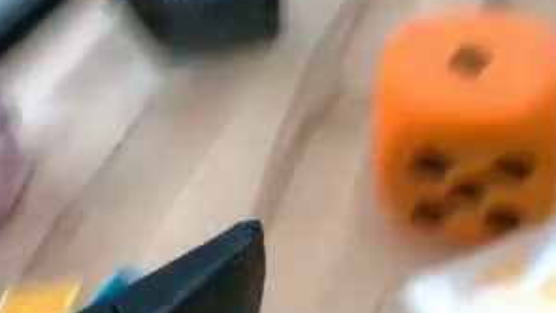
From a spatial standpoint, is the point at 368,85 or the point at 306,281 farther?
the point at 368,85

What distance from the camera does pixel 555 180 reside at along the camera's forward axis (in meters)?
0.241

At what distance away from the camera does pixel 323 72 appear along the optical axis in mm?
391

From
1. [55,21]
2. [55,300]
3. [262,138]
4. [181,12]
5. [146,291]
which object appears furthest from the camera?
[55,21]

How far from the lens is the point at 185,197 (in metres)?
0.337

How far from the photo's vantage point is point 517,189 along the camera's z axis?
0.797ft

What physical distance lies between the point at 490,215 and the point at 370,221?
0.063 meters

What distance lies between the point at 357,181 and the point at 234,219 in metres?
0.065

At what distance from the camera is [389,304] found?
0.875 ft

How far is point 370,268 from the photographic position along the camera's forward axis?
0.926ft

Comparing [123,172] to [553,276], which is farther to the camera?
[123,172]

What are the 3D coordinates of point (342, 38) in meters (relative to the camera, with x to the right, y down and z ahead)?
(0.045, -0.080, 0.414)

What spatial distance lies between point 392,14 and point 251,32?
10.0cm

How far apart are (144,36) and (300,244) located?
0.610 feet

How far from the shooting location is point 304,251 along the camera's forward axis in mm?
296

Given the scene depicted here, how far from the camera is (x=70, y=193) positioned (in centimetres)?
35.5

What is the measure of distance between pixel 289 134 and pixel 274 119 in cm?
1.7

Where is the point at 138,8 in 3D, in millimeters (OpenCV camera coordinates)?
(-82, -90, 388)

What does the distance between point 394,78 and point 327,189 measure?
0.294 feet

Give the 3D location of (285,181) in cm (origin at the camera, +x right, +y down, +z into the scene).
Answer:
(0.5, 1.3, 33.1)

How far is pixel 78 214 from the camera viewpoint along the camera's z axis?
1.124 feet

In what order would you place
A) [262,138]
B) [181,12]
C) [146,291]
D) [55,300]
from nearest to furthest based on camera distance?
[146,291], [55,300], [262,138], [181,12]
